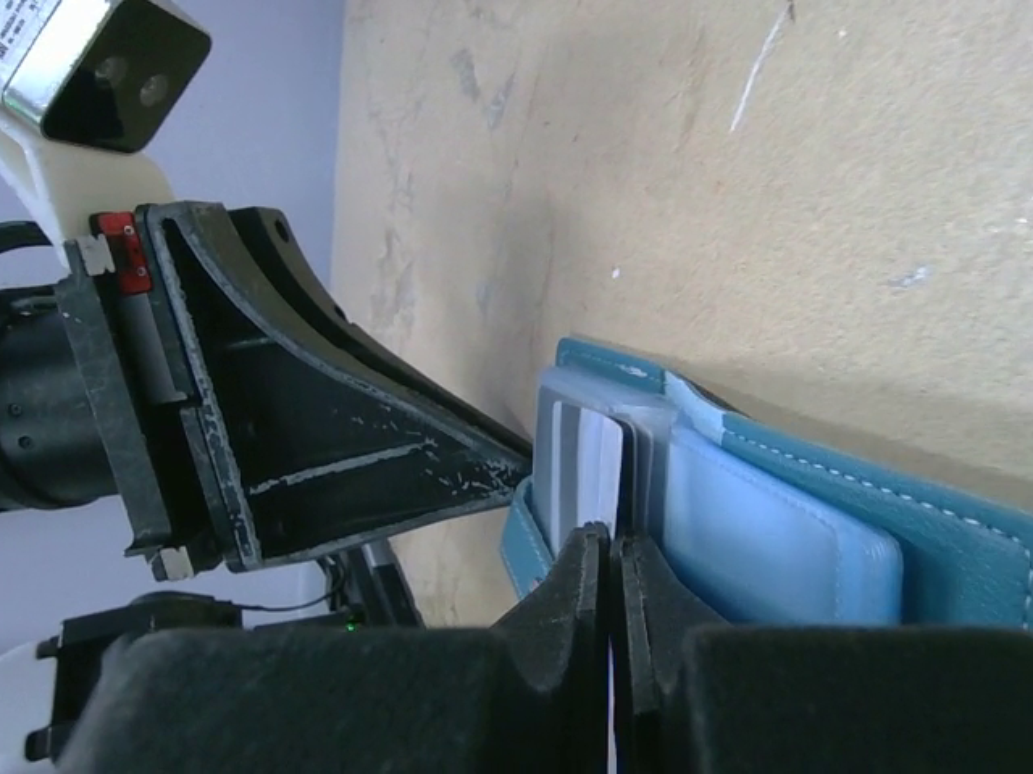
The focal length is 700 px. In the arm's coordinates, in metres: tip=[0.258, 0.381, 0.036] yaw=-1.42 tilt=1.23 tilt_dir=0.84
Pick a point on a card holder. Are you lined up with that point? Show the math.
Card holder: pixel (988, 555)
Where the gripper would land, going straight down: (703, 557)
Gap right in the picture ≈ 0.079 m
Gap up in the picture ≈ 0.011 m
Picture right, in the arm's axes = (cos(yaw), sin(yaw)) = (cos(-1.42), sin(-1.42)) = (0.150, -0.989)
Picture up, in the arm's axes = (-sin(yaw), cos(yaw)) = (0.989, 0.150)
Move = gap right · picture right + gap up · picture up = 0.079 · (0.150, -0.989) + 0.011 · (0.989, 0.150) = (0.023, -0.076) m
Goal = tip + move = (0.258, 0.381) + (0.023, -0.076) = (0.281, 0.305) m
Distance to move = √(0.023² + (-0.076)²) = 0.079 m
Lined up (within 0.02 m)? 0.079 ≥ 0.02, so no
